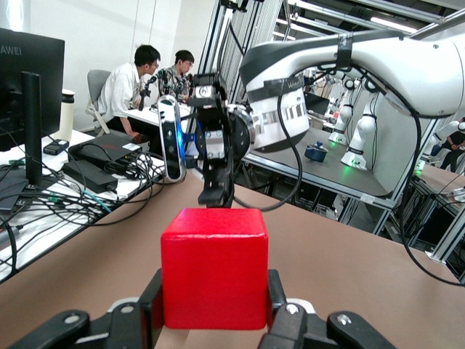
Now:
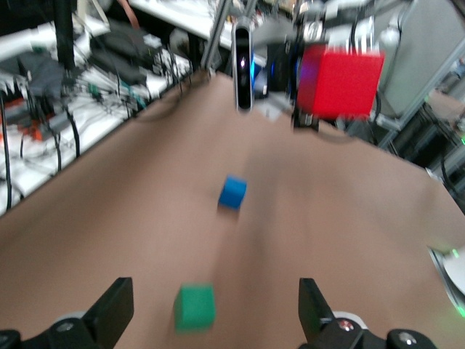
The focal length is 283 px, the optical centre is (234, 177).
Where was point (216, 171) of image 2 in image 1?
hidden
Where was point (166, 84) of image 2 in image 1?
[138, 187]
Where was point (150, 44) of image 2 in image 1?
[128, 151]
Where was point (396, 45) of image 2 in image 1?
[374, 129]
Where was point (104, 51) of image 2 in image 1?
[79, 161]
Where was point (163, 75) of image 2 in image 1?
[136, 176]
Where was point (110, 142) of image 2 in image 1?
[57, 255]
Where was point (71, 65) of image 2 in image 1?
[38, 180]
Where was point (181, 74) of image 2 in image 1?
[157, 174]
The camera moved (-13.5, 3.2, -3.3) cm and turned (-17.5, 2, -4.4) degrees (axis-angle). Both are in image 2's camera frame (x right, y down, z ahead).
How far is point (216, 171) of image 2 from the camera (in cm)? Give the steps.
Match in image 1: hidden, so can't triangulate
Estimated depth ≈ 73.7 cm
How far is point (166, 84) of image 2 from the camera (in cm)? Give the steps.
Match in image 1: (138, 187)
Lens distortion: small
Without the rotation = (138, 187) rotated by (17.5, -2, 4.4) degrees = (125, 90)
Parallax in x = 125 - 166 = -41 px
Pixels from centre = 125 - 234 = -109 px
Depth = (focal length * move right - pixels from centre * move ahead) / parallax = (283 * (-13.5) - (-109) * (-3.3)) / (-41) = (-3820.5 - 359.7) / (-41) = -4180.2 / (-41) = 102.0 cm
